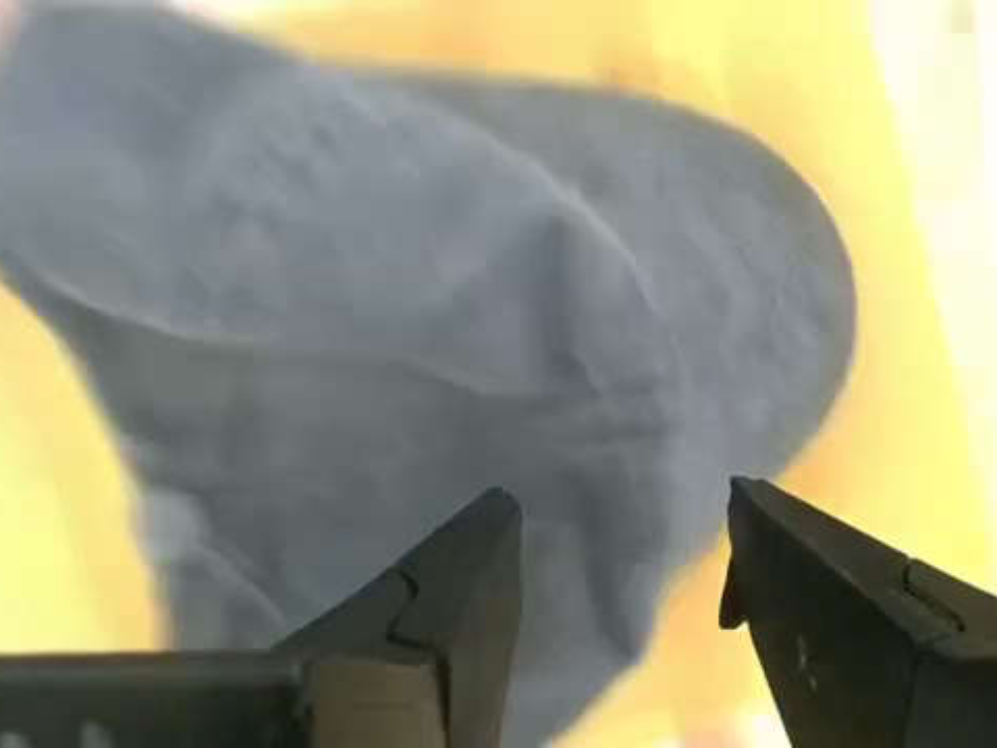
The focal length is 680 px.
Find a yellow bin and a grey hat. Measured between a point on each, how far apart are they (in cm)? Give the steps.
Yellow bin: pixel (13, 478), depth ~ 19.8 cm
Grey hat: pixel (449, 356), depth ~ 19.3 cm
Offset across the image ~ 13.6 cm
Depth offset = 19.8 - 19.3 = 0.5 cm
Total distance = sqrt(offset across the image**2 + depth offset**2) = sqrt(13.6**2 + 0.5**2) = 13.6 cm
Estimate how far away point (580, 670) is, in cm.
20.1
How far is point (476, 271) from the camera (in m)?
0.191
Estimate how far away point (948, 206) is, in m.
0.246
